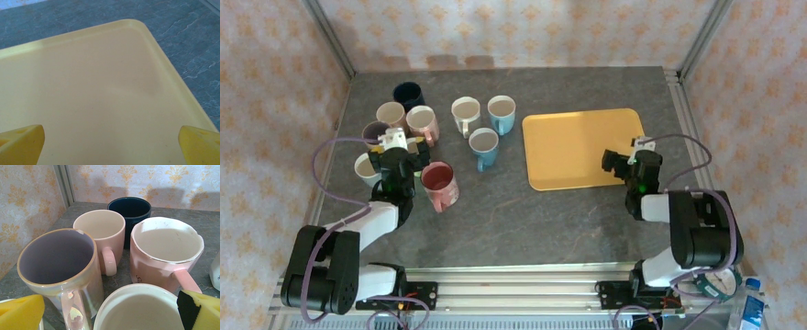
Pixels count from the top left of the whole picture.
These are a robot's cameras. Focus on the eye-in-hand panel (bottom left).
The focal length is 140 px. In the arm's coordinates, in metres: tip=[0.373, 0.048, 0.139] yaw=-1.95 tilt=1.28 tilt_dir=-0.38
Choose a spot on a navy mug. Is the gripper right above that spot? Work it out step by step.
Navy mug: pixel (130, 208)
Where the gripper would land: (111, 316)
Error right in the picture ≈ 0.045 m
Error up in the picture ≈ 0.241 m
Picture right, in the arm's axes = (cos(yaw), sin(yaw)) = (cos(-1.95), sin(-1.95)) = (-0.370, -0.929)
Picture up, in the arm's axes = (-sin(yaw), cos(yaw)) = (0.929, -0.370)
Move = error right × picture right + error up × picture up = 0.045 × (-0.370, -0.929) + 0.241 × (0.929, -0.370) = (0.207, -0.131) m
Goal = tip + move = (0.373, 0.048) + (0.207, -0.131) = (0.580, -0.083) m
Distance to move = √(0.207² + (-0.131)²) = 0.245 m
Lined up (within 0.02 m)? 0.245 ≥ 0.02, so no
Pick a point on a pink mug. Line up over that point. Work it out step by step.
Pink mug: pixel (166, 244)
Where the gripper would land: (111, 316)
Error right in the picture ≈ 0.079 m
Error up in the picture ≈ 0.098 m
Picture right, in the arm's axes = (cos(yaw), sin(yaw)) = (cos(-1.95), sin(-1.95)) = (-0.370, -0.929)
Picture up, in the arm's axes = (-sin(yaw), cos(yaw)) = (0.929, -0.370)
Move = error right × picture right + error up × picture up = 0.079 × (-0.370, -0.929) + 0.098 × (0.929, -0.370) = (0.062, -0.110) m
Goal = tip + move = (0.373, 0.048) + (0.062, -0.110) = (0.435, -0.062) m
Distance to move = √(0.062² + (-0.110)²) = 0.126 m
Lined up already (within 0.02 m)? 0.126 ≥ 0.02, so no
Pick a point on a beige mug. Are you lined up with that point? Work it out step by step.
Beige mug: pixel (99, 228)
Where the gripper would land: (111, 316)
Error right in the picture ≈ -0.019 m
Error up in the picture ≈ 0.150 m
Picture right, in the arm's axes = (cos(yaw), sin(yaw)) = (cos(-1.95), sin(-1.95)) = (-0.370, -0.929)
Picture up, in the arm's axes = (-sin(yaw), cos(yaw)) = (0.929, -0.370)
Move = error right × picture right + error up × picture up = -0.019 × (-0.370, -0.929) + 0.150 × (0.929, -0.370) = (0.146, -0.038) m
Goal = tip + move = (0.373, 0.048) + (0.146, -0.038) = (0.519, 0.010) m
Distance to move = √(0.146² + (-0.038)²) = 0.151 m
Lined up (within 0.02 m)? 0.151 ≥ 0.02, so no
